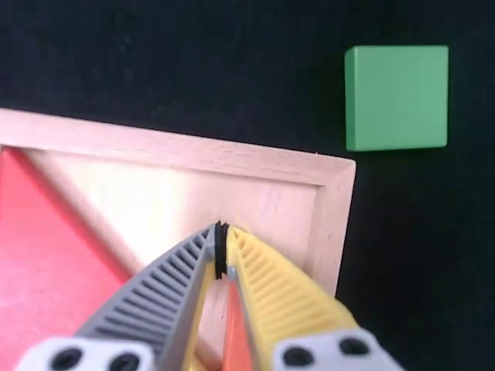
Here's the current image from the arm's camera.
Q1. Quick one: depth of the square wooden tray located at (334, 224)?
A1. The camera sees the square wooden tray located at (334, 224) at a depth of 13.5 centimetres.

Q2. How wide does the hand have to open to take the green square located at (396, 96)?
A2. The green square located at (396, 96) has a width of 3.6 centimetres.

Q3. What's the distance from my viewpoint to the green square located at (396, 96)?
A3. From the lens, the green square located at (396, 96) is about 12.4 centimetres away.

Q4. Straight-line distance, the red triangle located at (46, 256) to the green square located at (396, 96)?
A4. The straight-line distance between the red triangle located at (46, 256) and the green square located at (396, 96) is 13.5 centimetres.

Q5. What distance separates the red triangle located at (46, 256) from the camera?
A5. The z-distance from the camera to the red triangle located at (46, 256) is 12.4 centimetres.

